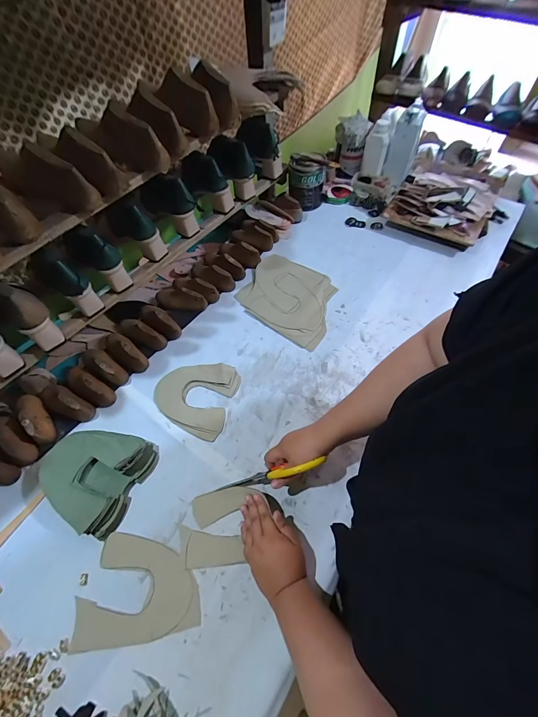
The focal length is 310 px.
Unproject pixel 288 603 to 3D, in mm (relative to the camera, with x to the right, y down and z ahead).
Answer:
(27, 334, 421)

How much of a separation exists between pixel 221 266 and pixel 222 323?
157mm

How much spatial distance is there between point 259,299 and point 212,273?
143 mm

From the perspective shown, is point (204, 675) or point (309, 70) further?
point (309, 70)

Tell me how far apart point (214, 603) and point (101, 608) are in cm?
18.2

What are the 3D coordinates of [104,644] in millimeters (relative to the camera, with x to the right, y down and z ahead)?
(-252, 439, 475)

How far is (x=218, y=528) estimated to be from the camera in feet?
1.797

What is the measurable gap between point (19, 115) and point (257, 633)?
111.1 cm

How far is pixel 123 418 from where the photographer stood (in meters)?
0.661

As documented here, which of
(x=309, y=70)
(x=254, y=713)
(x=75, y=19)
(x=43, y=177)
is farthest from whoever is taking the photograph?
(x=309, y=70)

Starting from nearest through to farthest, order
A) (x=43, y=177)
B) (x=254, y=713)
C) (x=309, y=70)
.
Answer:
(x=254, y=713)
(x=43, y=177)
(x=309, y=70)

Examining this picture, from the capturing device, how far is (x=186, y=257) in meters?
1.118

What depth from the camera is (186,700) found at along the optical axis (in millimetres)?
438

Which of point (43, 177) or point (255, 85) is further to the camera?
point (255, 85)

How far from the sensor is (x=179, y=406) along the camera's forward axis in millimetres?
669

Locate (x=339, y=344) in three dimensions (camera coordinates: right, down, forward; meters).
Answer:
(0.166, -0.032, 0.734)

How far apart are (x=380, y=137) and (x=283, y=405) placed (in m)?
0.891

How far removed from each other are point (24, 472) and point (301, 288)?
28.87 inches

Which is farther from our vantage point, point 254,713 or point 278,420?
point 278,420

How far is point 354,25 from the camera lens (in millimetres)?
1363

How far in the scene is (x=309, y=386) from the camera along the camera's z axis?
68.1 cm

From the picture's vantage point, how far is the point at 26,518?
0.575 meters

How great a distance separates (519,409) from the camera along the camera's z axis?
0.313 m
